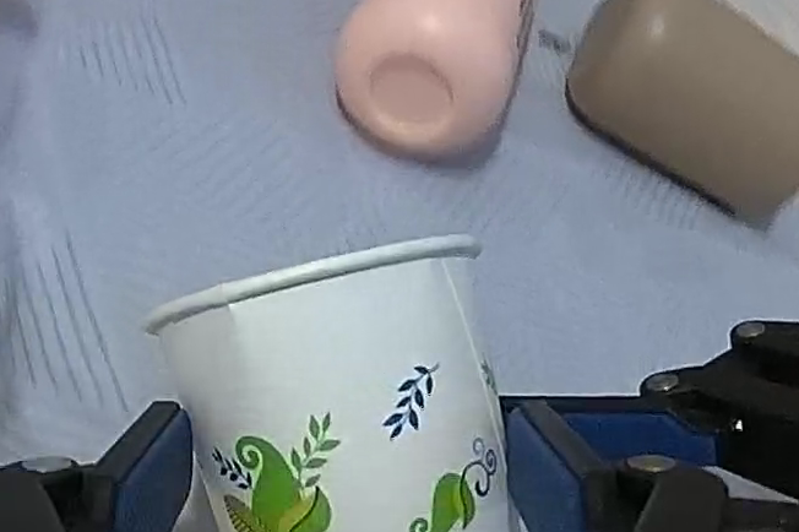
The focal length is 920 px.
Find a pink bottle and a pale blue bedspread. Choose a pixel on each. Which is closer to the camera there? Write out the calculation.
Pink bottle: at (443, 28), depth ≈ 28.3 cm
Pale blue bedspread: at (87, 139), depth ≈ 25.7 cm
Comparison: 25.7 < 28.3
Answer: pale blue bedspread
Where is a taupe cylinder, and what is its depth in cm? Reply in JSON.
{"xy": [706, 90], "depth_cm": 34.9}
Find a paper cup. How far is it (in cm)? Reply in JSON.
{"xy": [351, 433], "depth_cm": 13.7}
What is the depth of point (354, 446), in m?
0.137
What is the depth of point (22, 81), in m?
0.259
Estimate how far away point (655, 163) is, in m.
0.383
